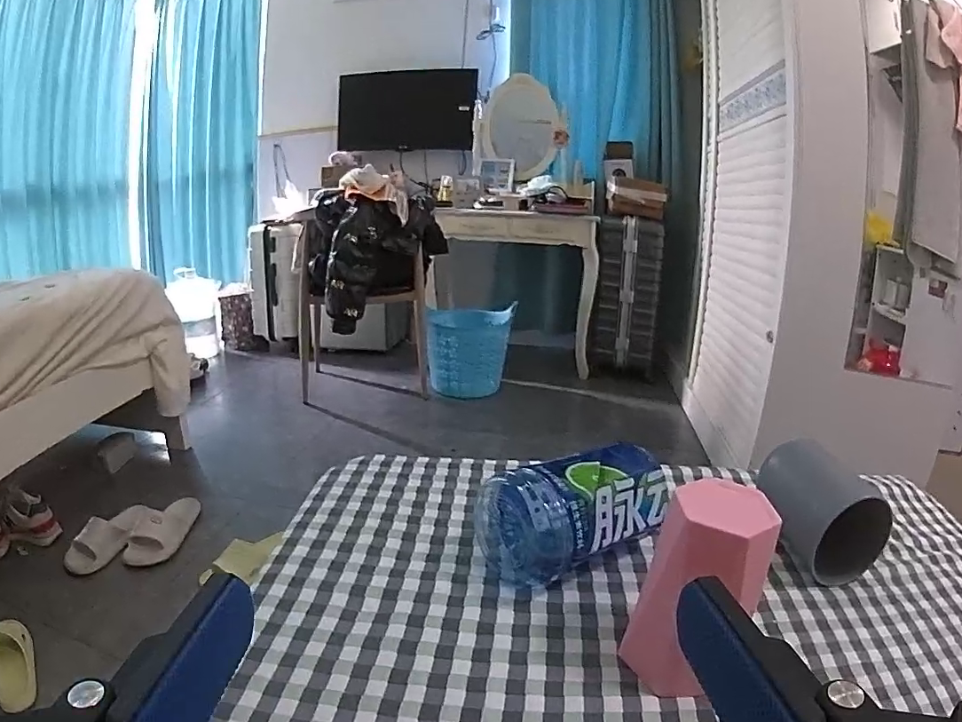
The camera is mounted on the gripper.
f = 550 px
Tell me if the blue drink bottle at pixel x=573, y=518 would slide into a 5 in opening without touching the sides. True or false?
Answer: True
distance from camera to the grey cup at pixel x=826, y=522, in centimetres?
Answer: About 28.4 cm.
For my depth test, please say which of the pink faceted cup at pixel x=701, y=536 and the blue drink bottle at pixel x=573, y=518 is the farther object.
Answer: The blue drink bottle is more distant.
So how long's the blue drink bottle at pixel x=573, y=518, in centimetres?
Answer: I make the blue drink bottle at pixel x=573, y=518 about 12.5 cm.
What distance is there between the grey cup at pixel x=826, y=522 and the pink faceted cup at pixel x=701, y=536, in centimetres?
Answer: Around 14.7 cm, point to point.
